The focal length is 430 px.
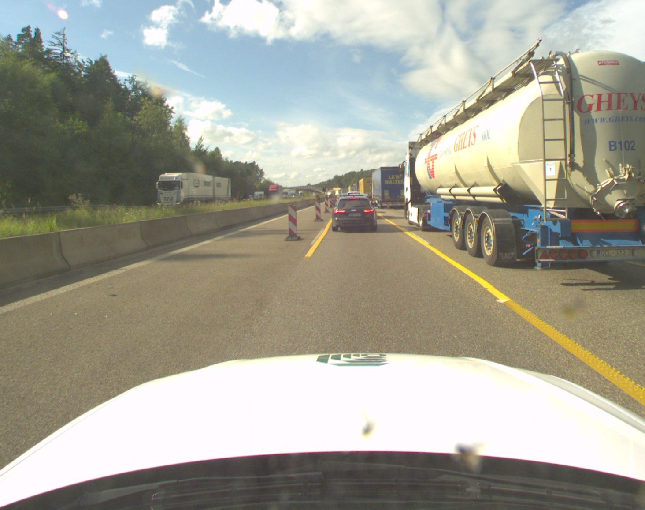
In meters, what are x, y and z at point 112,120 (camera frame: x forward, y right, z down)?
(51.84, -25.35, -16.26)

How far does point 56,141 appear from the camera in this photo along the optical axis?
1659 inches

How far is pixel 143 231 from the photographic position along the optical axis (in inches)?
514

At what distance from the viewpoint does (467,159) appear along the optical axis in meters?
9.74

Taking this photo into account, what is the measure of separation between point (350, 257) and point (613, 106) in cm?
623

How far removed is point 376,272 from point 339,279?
0.90 meters

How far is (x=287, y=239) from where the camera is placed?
14.6 m

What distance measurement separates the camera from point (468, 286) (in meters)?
6.90

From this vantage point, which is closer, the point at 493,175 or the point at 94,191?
the point at 493,175

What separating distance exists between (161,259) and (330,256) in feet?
13.4

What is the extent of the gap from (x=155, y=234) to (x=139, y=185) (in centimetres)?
4935

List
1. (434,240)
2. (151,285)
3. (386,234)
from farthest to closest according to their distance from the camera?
(386,234), (434,240), (151,285)

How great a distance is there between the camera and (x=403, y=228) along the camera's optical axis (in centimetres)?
1807

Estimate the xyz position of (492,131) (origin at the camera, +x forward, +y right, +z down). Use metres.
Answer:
(7.86, 3.33, -2.35)

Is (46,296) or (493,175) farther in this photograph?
(493,175)

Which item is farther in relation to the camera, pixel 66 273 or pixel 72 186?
pixel 72 186

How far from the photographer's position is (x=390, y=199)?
39637 mm

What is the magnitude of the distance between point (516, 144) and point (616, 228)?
1987mm

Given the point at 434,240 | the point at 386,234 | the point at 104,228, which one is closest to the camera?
the point at 104,228

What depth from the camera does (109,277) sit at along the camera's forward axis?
8477 millimetres

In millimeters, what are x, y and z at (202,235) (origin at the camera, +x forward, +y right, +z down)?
(17373, -4665, -840)

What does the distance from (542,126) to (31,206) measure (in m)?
43.3

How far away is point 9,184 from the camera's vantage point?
37.0m
